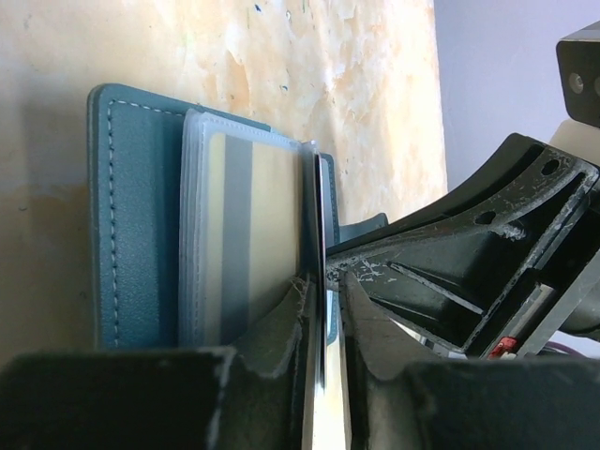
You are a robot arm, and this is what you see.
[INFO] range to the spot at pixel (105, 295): 8.4 cm.
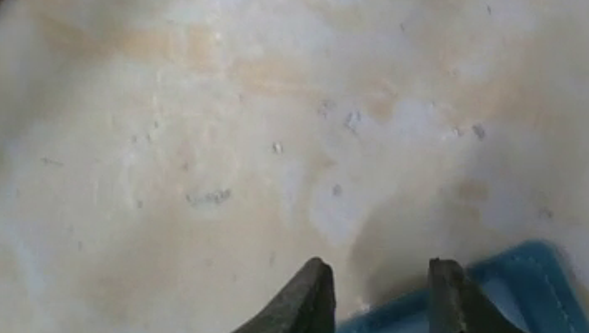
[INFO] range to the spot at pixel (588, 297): 14.2 cm.
